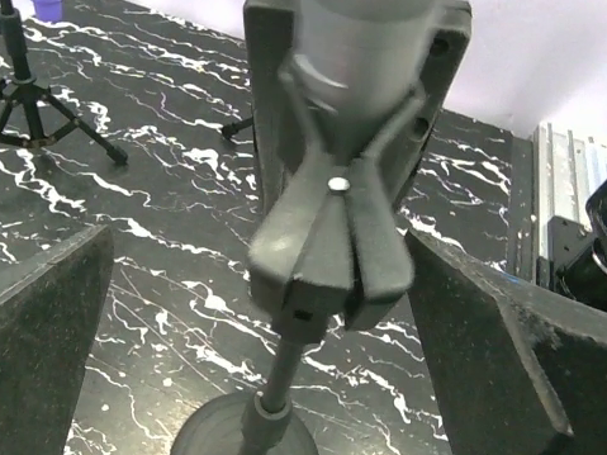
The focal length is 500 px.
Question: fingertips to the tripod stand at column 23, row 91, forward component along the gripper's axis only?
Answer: 28.2 cm more.

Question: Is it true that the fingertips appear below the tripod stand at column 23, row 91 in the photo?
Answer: Yes.

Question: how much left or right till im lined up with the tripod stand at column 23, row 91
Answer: Roughly 22.7 cm left.

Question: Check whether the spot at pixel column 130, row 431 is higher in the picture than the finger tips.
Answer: No.

